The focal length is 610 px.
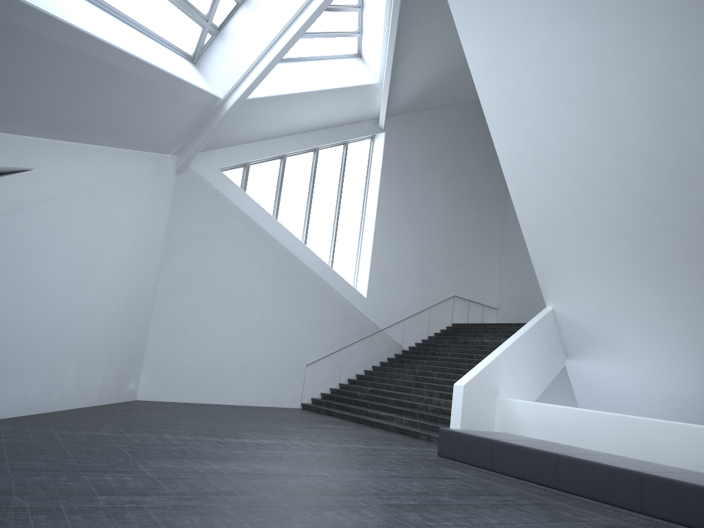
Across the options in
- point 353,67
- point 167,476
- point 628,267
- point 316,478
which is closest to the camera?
point 167,476

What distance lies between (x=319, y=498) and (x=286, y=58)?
1277 centimetres

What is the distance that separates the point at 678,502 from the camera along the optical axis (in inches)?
249

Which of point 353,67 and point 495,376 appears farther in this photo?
point 353,67

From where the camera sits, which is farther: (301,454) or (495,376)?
(495,376)

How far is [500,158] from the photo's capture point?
571 inches

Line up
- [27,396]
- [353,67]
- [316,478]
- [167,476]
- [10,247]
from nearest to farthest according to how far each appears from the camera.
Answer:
[167,476], [316,478], [10,247], [27,396], [353,67]

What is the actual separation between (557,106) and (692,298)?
16.2 feet

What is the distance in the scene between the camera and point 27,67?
24.7 feet

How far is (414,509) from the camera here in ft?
20.1

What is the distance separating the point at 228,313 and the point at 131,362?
10.4ft

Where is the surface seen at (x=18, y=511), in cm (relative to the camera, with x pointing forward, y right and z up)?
(442, -242, -179)

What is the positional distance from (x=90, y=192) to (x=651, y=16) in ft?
31.4

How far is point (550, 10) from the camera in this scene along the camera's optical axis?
10.6 m

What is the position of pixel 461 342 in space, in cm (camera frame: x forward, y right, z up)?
(2064, 371, -264)

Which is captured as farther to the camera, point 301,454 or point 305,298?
point 305,298

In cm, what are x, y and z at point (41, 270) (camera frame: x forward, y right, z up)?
(941, -479, -10)

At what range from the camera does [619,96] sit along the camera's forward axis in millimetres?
10655

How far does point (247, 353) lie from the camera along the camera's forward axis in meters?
16.7

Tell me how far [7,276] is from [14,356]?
1264 mm

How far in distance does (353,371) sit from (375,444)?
8523 millimetres

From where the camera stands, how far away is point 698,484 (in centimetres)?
626

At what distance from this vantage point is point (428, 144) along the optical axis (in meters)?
23.2
